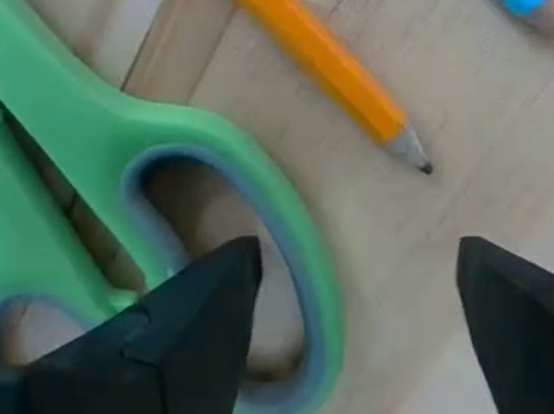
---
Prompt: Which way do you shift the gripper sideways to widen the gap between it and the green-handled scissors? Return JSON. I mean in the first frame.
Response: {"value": "right"}

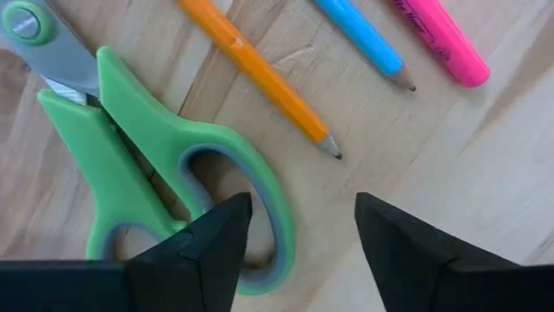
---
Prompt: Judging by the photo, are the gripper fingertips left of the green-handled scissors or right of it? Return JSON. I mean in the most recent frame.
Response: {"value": "right"}

